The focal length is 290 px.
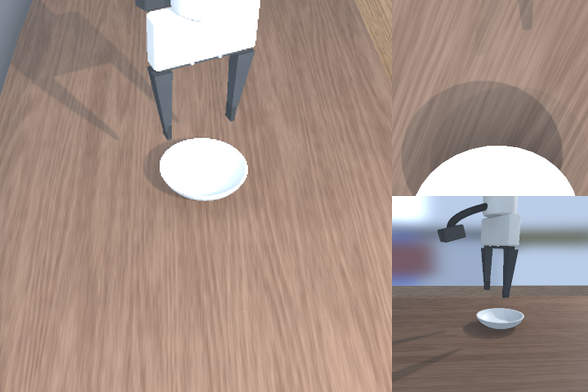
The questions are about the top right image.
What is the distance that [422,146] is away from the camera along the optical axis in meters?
0.199

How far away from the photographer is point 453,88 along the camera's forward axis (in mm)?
193

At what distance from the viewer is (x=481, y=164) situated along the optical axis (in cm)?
19.7

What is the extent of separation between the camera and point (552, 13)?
0.189m

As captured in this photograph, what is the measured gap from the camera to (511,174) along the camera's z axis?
0.664 ft

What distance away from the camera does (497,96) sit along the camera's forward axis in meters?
0.196

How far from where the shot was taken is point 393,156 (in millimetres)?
198

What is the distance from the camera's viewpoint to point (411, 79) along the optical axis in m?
0.190

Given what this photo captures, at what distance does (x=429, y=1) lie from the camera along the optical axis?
7.20 inches
